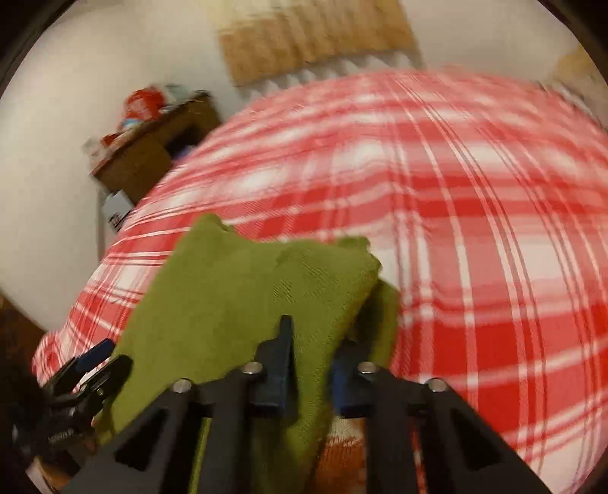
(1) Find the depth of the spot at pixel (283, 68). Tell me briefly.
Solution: Approximately 136.6 centimeters.
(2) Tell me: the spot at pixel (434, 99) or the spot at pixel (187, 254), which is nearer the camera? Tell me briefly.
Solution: It looks like the spot at pixel (187, 254) is nearer.
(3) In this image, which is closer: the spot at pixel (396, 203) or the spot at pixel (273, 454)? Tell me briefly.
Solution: The spot at pixel (273, 454) is in front.
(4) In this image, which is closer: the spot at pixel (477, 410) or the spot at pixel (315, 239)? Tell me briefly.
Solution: The spot at pixel (477, 410), it seems.
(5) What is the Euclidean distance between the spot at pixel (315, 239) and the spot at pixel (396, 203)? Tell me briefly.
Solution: Straight line: 8.0 centimeters.
